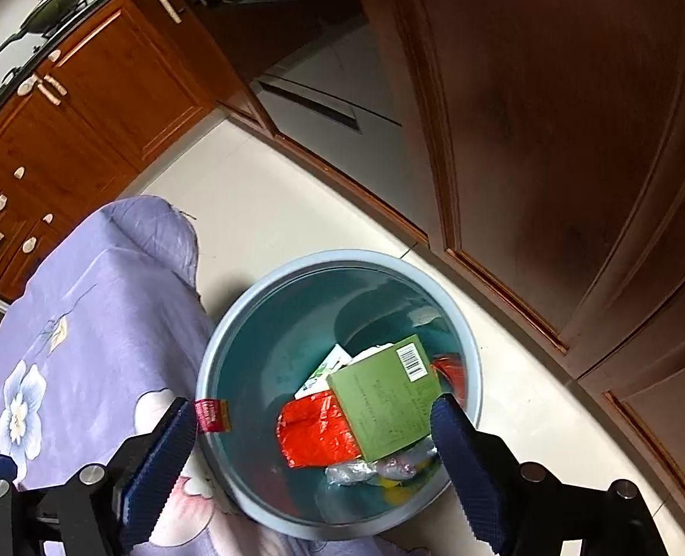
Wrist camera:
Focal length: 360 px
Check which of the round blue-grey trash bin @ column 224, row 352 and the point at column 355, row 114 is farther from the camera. That would be the point at column 355, row 114.
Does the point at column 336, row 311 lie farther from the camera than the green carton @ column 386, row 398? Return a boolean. True
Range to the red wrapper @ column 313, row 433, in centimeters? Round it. 36 centimeters, roughly.
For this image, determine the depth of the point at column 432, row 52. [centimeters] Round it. 29 centimeters.
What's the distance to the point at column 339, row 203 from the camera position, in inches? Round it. 37 inches or so.
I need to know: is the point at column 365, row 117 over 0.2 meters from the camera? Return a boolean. True
